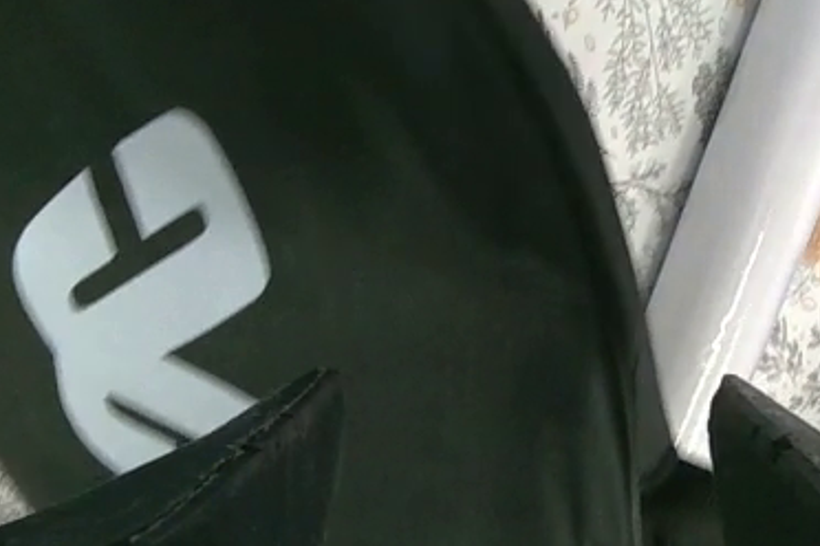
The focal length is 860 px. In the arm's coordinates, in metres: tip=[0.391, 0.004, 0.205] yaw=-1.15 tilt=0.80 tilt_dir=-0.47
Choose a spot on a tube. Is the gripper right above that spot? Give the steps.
Tube: at (816, 95)
Going straight down, the gripper lands at: (165, 155)
Gap right in the picture ≈ 0.285 m
Gap up in the picture ≈ -0.002 m
Picture right, in the arm's axes = (cos(yaw), sin(yaw)) = (cos(-1.15), sin(-1.15)) = (0.408, -0.913)
Picture up, in the arm's axes = (-sin(yaw), cos(yaw)) = (0.913, 0.408)
Move = gap right × picture right + gap up × picture up = 0.285 × (0.408, -0.913) + (-0.002) × (0.913, 0.408) = (0.114, -0.261) m
New position = tip + move = (0.391, 0.004) + (0.114, -0.261) = (0.505, -0.257) m
Length of the move = √(0.114² + (-0.261)²) = 0.285 m
Lined up (within 0.02 m)? 0.285 ≥ 0.02, so no
